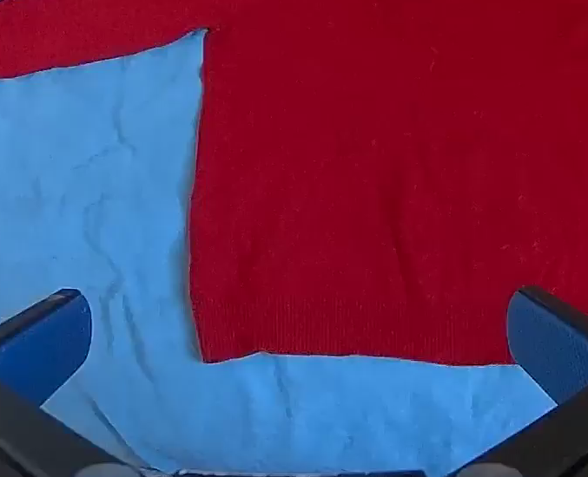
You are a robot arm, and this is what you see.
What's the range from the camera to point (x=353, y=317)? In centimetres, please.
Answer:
52.4
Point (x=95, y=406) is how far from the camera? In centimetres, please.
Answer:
50.5
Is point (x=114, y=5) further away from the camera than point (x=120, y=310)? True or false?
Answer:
true
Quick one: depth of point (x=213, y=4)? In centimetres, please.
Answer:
65.6
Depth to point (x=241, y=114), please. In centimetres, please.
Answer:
59.9
